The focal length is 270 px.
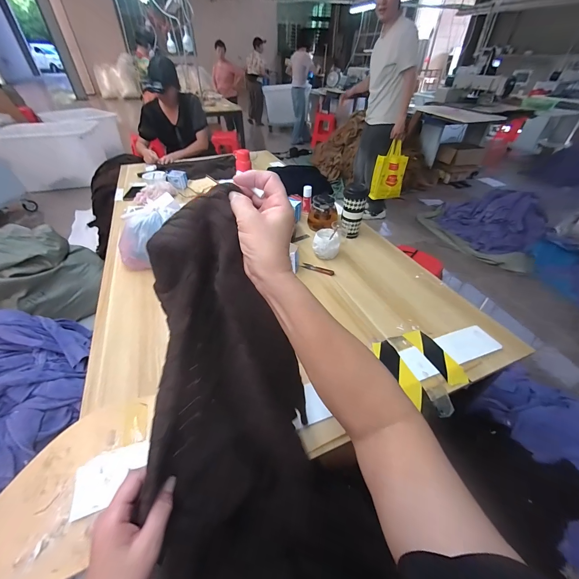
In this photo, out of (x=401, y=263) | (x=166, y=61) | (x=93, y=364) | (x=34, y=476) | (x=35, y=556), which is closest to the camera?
(x=35, y=556)

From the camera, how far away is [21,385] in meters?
0.937

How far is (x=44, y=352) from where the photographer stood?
106.4cm

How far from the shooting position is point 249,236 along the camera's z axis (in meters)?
0.266

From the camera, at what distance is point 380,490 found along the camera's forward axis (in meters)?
0.245

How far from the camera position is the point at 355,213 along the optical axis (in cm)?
103.6

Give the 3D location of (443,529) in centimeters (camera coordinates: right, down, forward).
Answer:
(11.6, 18.1, 20.5)

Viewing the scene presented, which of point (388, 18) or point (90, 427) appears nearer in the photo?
point (90, 427)

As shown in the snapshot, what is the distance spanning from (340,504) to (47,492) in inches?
18.65

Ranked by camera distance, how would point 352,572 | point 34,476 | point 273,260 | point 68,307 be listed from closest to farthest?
1. point 273,260
2. point 352,572
3. point 34,476
4. point 68,307

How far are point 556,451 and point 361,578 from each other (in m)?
1.159

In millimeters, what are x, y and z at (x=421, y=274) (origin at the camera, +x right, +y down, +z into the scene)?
(430, -49, 889)

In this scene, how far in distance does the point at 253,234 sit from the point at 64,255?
1.877m

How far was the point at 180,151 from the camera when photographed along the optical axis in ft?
6.167

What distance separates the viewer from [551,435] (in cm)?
107.0

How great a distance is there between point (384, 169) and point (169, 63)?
1822 mm

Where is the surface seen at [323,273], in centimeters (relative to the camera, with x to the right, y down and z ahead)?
(11.4, -5.2, 90.2)

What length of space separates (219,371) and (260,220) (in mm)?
199

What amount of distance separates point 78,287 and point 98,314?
1.172m

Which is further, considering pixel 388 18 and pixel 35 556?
pixel 388 18

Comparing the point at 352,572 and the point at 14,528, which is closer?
the point at 352,572

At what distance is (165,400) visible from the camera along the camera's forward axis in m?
0.279

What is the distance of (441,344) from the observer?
678mm
